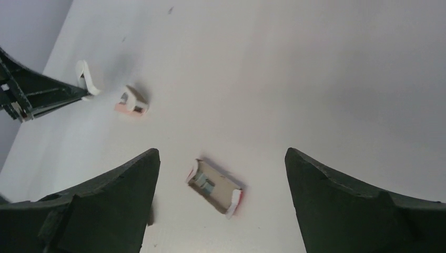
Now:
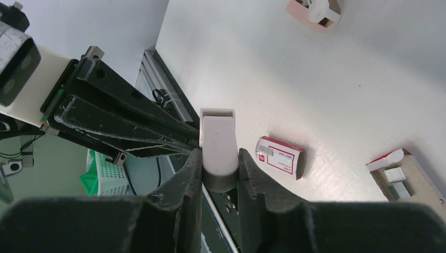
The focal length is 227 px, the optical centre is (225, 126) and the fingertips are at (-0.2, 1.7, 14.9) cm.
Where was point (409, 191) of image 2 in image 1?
[212, 184]
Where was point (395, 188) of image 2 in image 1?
[206, 188]
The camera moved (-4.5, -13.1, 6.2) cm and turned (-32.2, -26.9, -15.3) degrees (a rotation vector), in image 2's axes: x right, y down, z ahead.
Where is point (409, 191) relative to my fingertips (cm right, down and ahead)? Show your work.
Same point in image 1: (212, 184)
Lens distortion: small
Corrected for the turn = (212, 184) rotated by (32.2, 26.9, 15.3) degrees = (329, 61)
Disparity in y = 61 - 191 = -130 px
Pixels from centre = 61 - 126 = -65 px
Depth = (focal length × move down - pixels from centre × move ahead) / disparity = (227 × (-13.1) - (-65) × 6.2) / (-130) = (-2973.7 - (-403)) / (-130) = -2570.7 / (-130) = 19.8 cm
Right of the camera ≈ 16.3 cm
Down from the camera ≈ 5.7 cm
Offset = (right, down, depth) - fingertips = (16.3, 5.7, 19.8) - (-0.2, 1.7, 14.9) = (16.5, 4.0, 4.9) cm
Is that point where the fingertips would close? no
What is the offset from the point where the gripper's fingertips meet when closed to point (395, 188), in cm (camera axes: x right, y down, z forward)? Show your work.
Same point in image 1: (206, 188)
Lens distortion: small
Corrected for the turn = (206, 188) rotated by (32.2, 26.9, 15.3) degrees = (321, 64)
Disparity in y = 64 - 188 = -124 px
Pixels from centre = 64 - 126 = -62 px
Depth = (focal length × move down - pixels from centre × move ahead) / disparity = (227 × (-13.1) - (-62) × 6.2) / (-124) = (-2973.7 - (-384.4)) / (-124) = -2589.3 / (-124) = 20.9 cm
Right of the camera ≈ 15.9 cm
Down from the camera ≈ 5.8 cm
Offset = (right, down, depth) - fingertips = (15.9, 5.8, 20.9) - (-0.2, 1.7, 14.9) = (16.1, 4.1, 6.0) cm
Is that point where the fingertips would close? no
